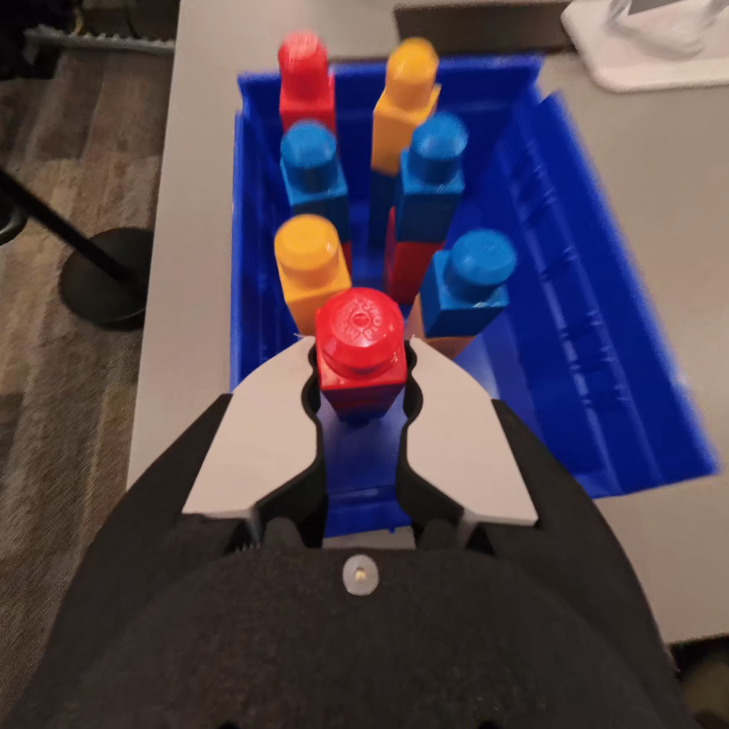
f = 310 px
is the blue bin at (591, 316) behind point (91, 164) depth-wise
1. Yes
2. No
2
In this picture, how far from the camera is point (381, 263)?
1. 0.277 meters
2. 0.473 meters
1
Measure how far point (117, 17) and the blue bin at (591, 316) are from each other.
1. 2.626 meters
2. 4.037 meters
1
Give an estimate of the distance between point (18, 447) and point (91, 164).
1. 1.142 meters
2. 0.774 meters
1
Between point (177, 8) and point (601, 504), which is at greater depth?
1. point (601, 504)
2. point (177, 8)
2
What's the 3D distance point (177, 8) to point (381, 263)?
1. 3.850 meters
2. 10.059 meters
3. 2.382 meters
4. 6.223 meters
3
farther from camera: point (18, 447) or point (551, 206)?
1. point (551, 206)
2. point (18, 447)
2
